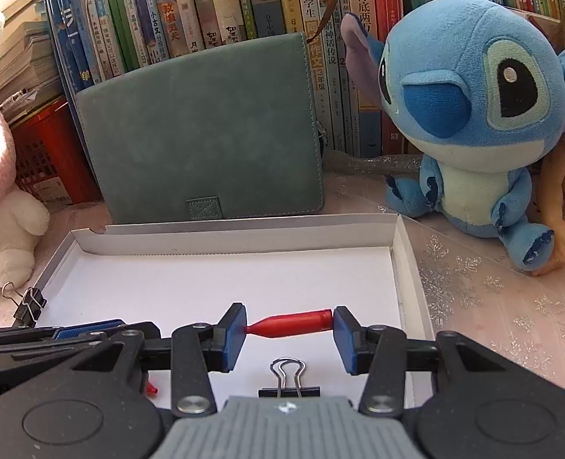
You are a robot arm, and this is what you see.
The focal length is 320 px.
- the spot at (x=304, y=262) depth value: 240 millimetres
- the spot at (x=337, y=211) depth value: 276 millimetres
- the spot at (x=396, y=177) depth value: 271 millimetres
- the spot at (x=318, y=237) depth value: 240 millimetres
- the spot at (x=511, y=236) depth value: 196 millimetres
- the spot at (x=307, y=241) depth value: 243 millimetres
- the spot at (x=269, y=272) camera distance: 239 millimetres
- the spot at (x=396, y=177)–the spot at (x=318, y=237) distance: 96 millimetres
